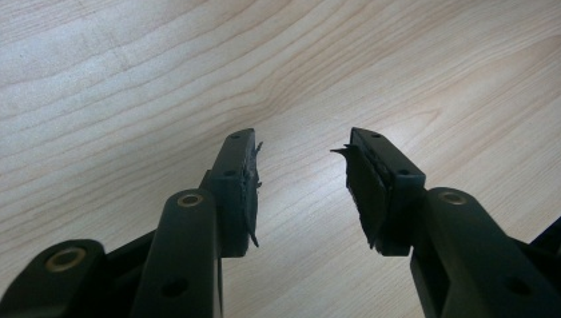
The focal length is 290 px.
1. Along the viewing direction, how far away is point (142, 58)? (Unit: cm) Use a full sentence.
The camera is separated from point (142, 58) by 14.7 cm.
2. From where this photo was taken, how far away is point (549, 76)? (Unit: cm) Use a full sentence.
The camera depth at point (549, 76) is 22.5 cm.
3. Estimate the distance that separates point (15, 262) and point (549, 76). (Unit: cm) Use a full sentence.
The direct distance between point (15, 262) and point (549, 76) works out to 36.2 cm.
